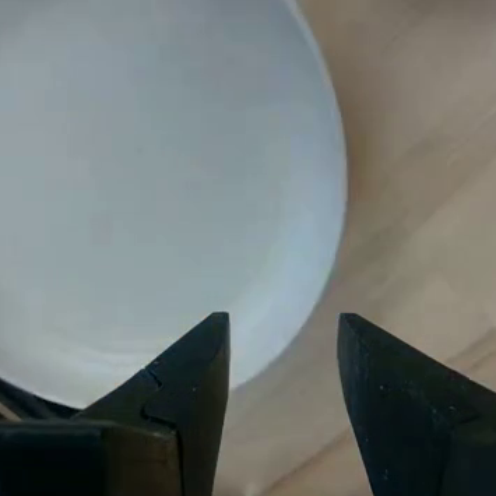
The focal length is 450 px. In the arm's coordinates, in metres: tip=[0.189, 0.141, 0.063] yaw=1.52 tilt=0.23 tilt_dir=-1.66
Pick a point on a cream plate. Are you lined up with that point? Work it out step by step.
Cream plate: at (78, 182)
Spot straight below the gripper: (319, 241)
Offset right in the image ≈ -0.102 m
Offset up in the image ≈ 0.020 m
Image right, in the arm's axes = (cos(yaw), sin(yaw)) = (cos(1.52), sin(1.52)) = (0.051, 0.999)
Image up, in the arm's axes = (-sin(yaw), cos(yaw)) = (-0.999, 0.051)
Move = offset right × image right + offset up × image up = -0.102 × (0.051, 0.999) + 0.020 × (-0.999, 0.051) = (-0.025, -0.101) m
Goal = tip + move = (0.189, 0.141) + (-0.025, -0.101) = (0.164, 0.040) m
Distance to move = √((-0.025)² + (-0.101)²) = 0.104 m
Lined up (within 0.02 m)? 0.104 ≥ 0.02, so no
